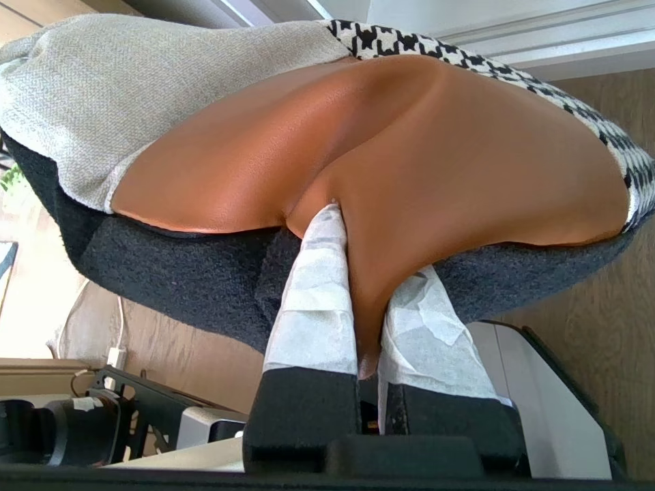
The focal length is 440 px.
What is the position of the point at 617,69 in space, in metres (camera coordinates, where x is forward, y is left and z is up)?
(0.787, -0.513, 0.312)

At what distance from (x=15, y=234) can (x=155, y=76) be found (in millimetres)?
2258

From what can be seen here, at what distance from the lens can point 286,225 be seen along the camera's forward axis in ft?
0.515

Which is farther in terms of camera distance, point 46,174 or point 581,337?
point 581,337

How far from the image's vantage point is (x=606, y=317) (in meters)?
0.717

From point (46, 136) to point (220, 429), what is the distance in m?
0.488

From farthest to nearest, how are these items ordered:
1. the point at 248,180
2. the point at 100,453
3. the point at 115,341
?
the point at 115,341 → the point at 100,453 → the point at 248,180

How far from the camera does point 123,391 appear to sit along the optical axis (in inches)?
28.25

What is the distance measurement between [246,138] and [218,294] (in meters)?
0.061

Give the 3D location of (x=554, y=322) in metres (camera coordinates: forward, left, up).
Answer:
(0.755, -0.386, -0.131)

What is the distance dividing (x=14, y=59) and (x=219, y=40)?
9.6cm

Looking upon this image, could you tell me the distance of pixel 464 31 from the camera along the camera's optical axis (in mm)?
939

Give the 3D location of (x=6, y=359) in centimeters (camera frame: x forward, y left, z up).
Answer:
(122.7, 92.7, -33.0)

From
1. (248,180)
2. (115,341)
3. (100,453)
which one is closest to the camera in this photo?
(248,180)

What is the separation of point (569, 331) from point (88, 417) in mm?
768

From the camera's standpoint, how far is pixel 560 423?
0.513 meters

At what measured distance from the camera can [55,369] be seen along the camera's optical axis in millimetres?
1301

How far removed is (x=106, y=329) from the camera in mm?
1446

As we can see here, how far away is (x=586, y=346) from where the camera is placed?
72.4 cm

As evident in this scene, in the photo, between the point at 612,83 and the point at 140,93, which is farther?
the point at 612,83

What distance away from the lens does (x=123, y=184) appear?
17.8 centimetres

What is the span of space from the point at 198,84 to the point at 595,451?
0.558m

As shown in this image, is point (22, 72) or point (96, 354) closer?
point (22, 72)
